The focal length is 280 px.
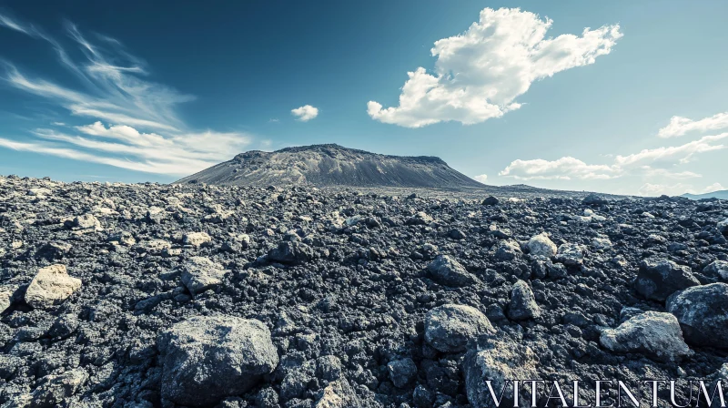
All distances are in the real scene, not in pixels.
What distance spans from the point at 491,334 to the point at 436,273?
4.43ft

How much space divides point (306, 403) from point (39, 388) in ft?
8.15

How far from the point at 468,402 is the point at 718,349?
288cm

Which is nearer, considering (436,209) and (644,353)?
(644,353)

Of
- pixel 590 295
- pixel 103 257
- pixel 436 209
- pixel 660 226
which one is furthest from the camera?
pixel 436 209

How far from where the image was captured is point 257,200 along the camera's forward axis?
412 inches

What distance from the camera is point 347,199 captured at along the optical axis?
1210 centimetres

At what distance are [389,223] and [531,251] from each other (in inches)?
124

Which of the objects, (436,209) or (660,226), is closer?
(660,226)

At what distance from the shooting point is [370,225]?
7.03 metres

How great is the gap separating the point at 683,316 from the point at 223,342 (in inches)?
204

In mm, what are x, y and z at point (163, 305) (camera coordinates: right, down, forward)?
(-2755, 1393, 3912)

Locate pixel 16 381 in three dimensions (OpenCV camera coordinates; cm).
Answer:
(-341, 174, 280)

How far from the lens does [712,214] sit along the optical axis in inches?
269

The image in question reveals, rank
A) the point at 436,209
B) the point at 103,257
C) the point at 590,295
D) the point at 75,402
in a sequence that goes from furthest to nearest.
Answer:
the point at 436,209, the point at 103,257, the point at 590,295, the point at 75,402

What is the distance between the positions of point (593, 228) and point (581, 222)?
15.3 inches

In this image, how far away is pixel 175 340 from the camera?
3023 millimetres

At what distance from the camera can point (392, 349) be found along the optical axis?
3.28 m

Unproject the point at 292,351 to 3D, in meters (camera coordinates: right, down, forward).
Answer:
(-0.80, 1.66, 3.20)

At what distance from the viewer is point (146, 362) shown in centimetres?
306

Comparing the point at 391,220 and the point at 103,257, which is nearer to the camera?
the point at 103,257

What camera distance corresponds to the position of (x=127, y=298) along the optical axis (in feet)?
13.2

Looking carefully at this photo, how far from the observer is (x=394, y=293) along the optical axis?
435cm
